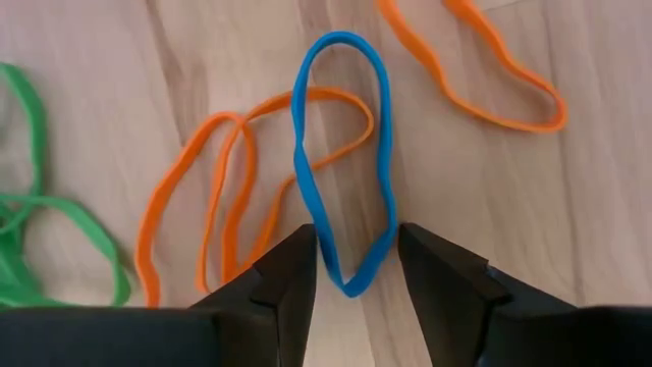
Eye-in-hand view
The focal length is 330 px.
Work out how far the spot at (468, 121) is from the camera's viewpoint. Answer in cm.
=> It's 10.3 centimetres away.
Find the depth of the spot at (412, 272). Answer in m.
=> 0.095 metres.
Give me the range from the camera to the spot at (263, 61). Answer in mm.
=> Somewhere near 104 millimetres.
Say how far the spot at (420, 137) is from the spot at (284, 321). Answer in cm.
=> I'd say 6.9 centimetres.
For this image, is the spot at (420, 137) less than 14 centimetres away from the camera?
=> yes
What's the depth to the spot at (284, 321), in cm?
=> It's 6.3 centimetres away.
